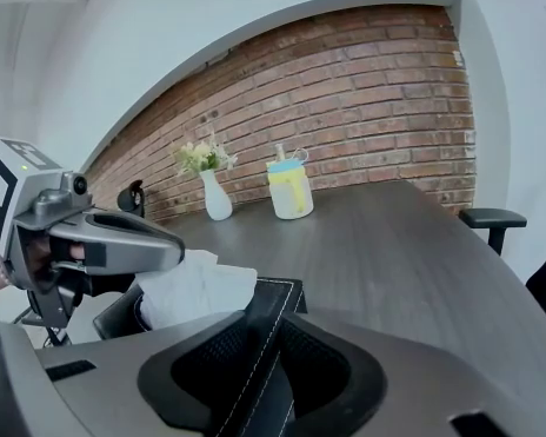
Report the depth value at the box @ <261, 379>. (Unit: mm)
Roughly 97mm

I need to know: is point <370, 272> nearer the camera than point <124, 110> is? Write 1 for yes and 0 for no.
1

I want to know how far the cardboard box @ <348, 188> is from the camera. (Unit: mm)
I don't see a cardboard box.

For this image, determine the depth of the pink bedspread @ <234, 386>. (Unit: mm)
This photo doesn't show any pink bedspread.

Any idea how far point <188, 120> is from point <343, 191>, in mm?
Roughly 781mm

